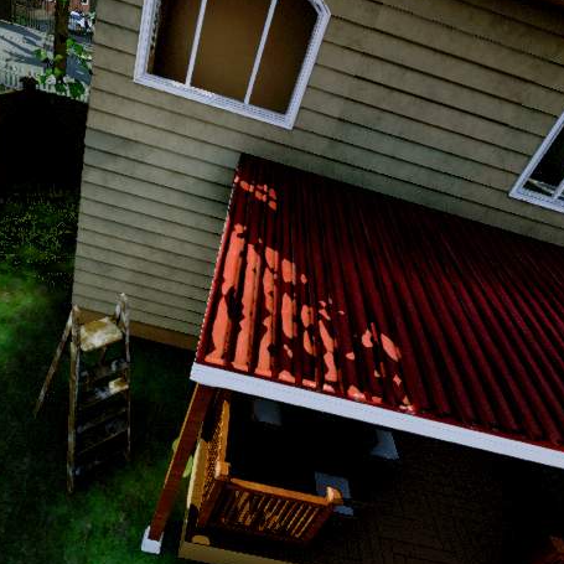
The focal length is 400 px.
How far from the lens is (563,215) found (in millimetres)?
5669

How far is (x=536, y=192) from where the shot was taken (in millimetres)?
5512

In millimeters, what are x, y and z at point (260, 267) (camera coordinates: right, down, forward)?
(-196, -148, 3452)

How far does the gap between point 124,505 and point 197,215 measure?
365 centimetres

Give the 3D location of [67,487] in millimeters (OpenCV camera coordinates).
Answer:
(-2483, 2338, 4603)

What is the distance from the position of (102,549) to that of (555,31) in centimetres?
738

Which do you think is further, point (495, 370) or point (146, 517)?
point (146, 517)

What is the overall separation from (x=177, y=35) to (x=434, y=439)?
8.10 metres

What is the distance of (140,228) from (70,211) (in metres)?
4.66

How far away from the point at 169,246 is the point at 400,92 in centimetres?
368

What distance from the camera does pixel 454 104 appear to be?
15.6ft

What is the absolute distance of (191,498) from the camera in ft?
15.4

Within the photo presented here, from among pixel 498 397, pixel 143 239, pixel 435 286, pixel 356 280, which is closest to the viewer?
pixel 498 397

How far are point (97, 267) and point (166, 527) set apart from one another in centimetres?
357

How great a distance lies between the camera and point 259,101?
737 centimetres

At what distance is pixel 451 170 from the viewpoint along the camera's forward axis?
206 inches

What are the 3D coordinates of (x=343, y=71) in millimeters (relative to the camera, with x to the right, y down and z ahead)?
(710, -2464, 4467)

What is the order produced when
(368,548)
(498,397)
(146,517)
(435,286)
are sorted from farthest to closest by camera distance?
(368,548) > (146,517) > (435,286) > (498,397)

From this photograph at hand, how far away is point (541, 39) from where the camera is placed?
440 centimetres

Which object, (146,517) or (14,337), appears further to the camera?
(14,337)

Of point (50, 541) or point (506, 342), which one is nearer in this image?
point (506, 342)

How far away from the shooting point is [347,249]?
4.14m

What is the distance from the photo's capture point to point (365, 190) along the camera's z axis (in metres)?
5.32
